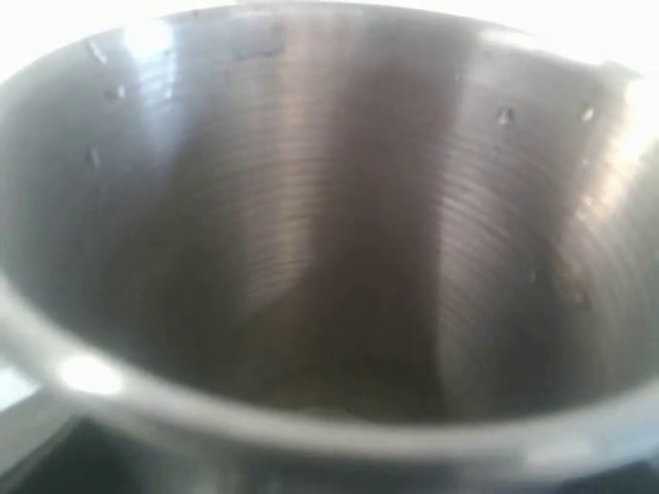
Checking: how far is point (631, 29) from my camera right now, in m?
0.375
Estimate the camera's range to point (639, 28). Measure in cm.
37.2
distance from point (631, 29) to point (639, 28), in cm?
0.5
